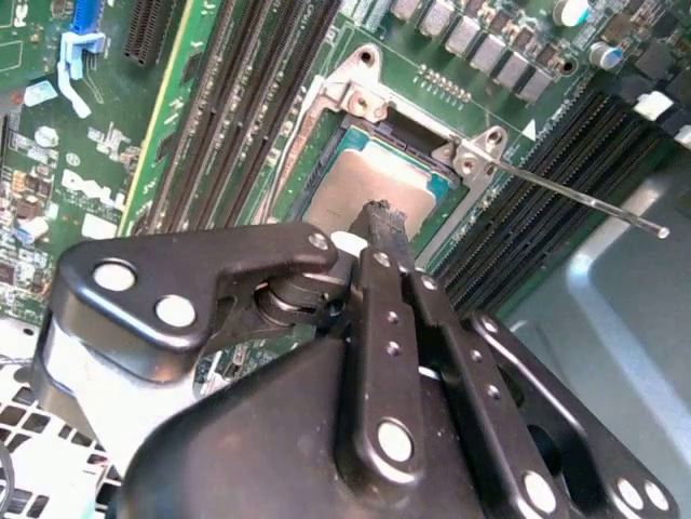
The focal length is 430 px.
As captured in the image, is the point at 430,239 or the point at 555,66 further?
the point at 430,239

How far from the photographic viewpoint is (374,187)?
162 mm

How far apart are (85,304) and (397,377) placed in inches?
2.03

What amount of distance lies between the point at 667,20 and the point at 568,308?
0.107 meters

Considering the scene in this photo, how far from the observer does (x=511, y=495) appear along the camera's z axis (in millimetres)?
64

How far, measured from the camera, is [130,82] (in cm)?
15.0

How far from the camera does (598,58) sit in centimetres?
13.9

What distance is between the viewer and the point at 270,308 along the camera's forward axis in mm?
109

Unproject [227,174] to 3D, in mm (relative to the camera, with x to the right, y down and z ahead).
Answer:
(-46, -32, 166)

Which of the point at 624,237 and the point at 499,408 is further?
the point at 624,237

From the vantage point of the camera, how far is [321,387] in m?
0.074

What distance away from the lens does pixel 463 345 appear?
0.097m

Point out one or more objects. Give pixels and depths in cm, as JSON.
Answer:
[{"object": "thin locking lever", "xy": [582, 199], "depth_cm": 11.7}]

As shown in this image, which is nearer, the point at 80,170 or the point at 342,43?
the point at 342,43

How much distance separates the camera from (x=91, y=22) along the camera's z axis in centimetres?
13.5

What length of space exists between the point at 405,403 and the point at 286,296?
0.157 feet

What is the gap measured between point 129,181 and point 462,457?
0.158m

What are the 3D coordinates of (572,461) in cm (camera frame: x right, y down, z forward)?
(4.9, 4.4, 9.1)
